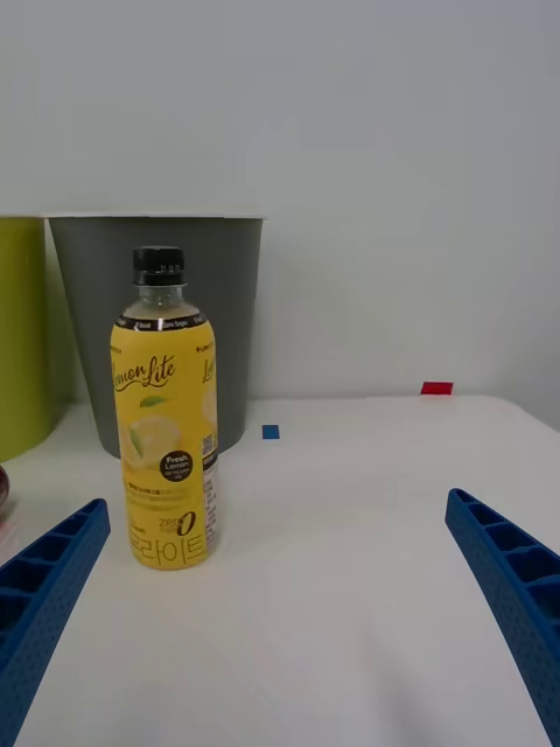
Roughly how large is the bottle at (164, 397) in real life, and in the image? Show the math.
True size ≈ 20.6 cm
Opposite edges: (158, 247), (172, 569)
Size in pixels = √((172 - 158)² + (569 - 247)²) = 322 px
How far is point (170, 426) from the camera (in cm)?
26.9
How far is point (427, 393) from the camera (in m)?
0.642
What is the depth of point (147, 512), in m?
0.288
